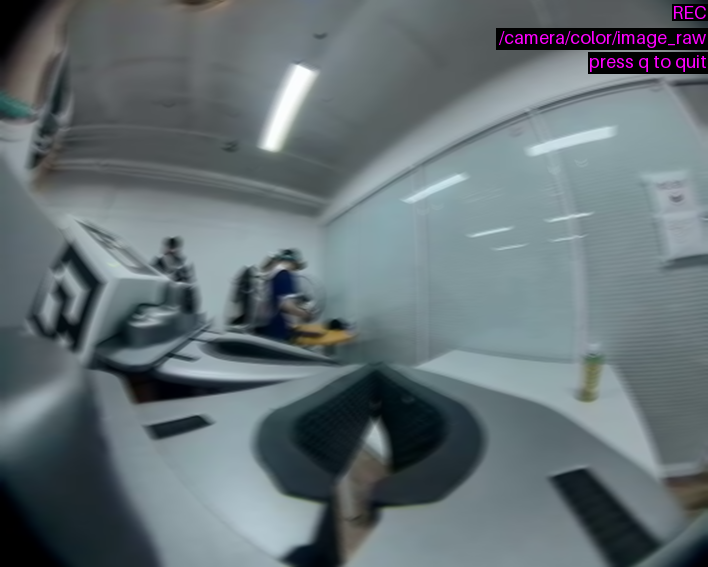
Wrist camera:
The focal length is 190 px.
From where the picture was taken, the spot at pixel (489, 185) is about one hundred two centimetres away.
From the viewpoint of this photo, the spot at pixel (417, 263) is one hundred fifty-six centimetres away.
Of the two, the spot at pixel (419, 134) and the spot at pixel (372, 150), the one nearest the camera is the spot at pixel (419, 134).
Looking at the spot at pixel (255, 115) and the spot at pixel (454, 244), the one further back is the spot at pixel (255, 115).
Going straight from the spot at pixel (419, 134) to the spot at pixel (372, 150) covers eighty-seven centimetres.
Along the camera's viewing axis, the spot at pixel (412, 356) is one hundred fifty-five centimetres out.
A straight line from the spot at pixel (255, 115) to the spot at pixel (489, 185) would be three hundred four centimetres long.
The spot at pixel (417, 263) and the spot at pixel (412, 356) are eighty-one centimetres apart.
